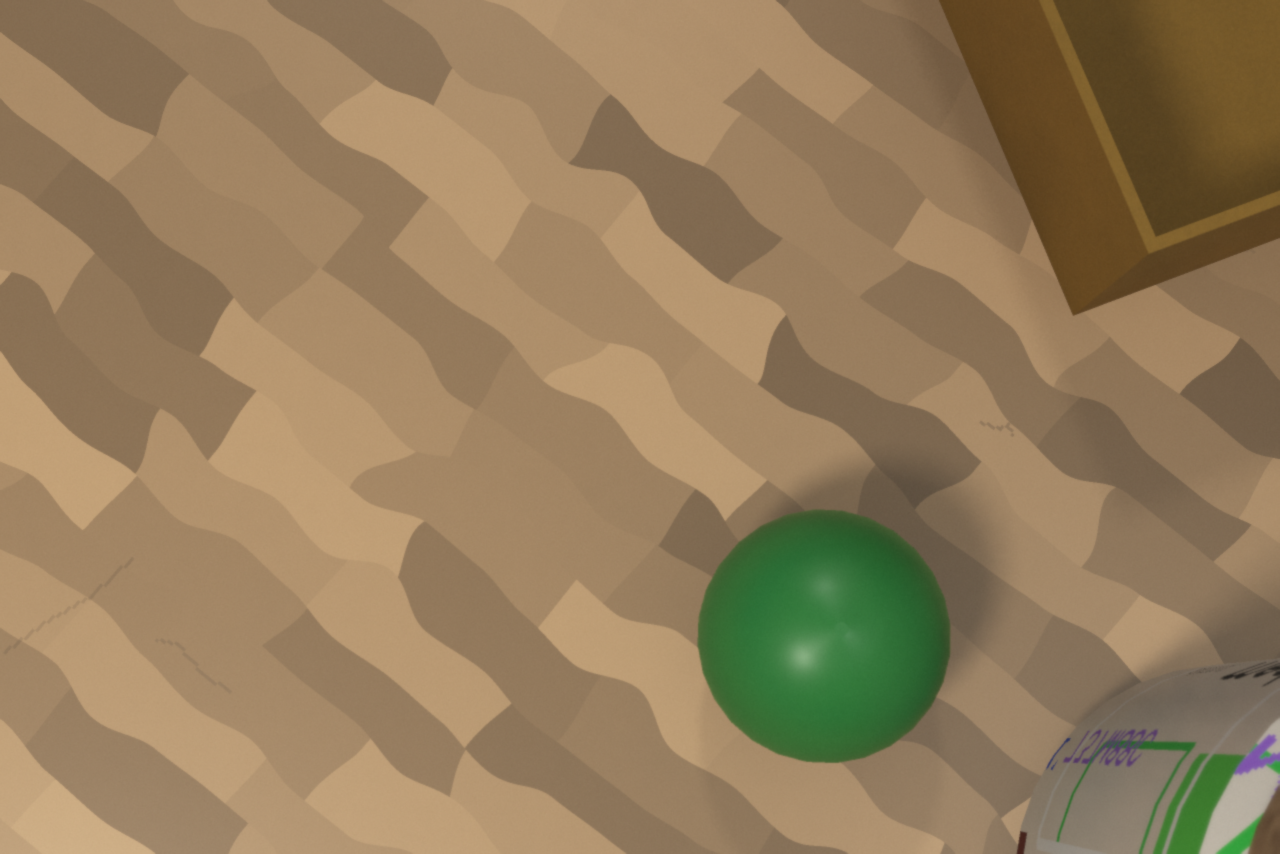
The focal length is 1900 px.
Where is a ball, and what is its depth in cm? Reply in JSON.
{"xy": [824, 636], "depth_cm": 28.0}
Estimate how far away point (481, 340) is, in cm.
32.6
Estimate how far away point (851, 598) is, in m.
0.282
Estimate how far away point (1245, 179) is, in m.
0.332
